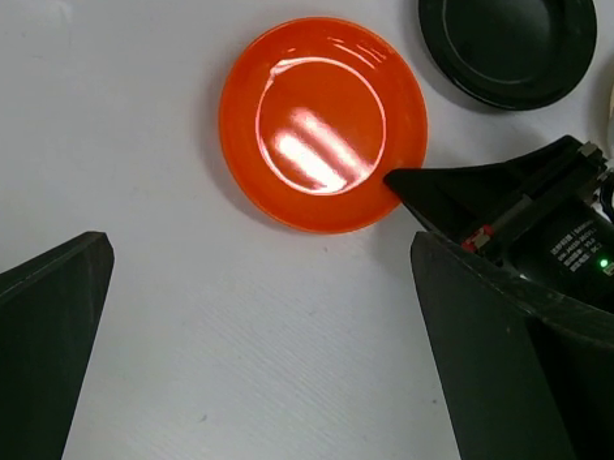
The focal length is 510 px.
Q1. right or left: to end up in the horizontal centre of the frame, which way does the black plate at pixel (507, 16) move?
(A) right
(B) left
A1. (B) left

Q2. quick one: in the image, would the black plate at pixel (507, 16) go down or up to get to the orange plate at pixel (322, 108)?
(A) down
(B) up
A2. (A) down

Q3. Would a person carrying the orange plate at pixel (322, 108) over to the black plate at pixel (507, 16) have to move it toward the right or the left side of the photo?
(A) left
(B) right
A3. (B) right

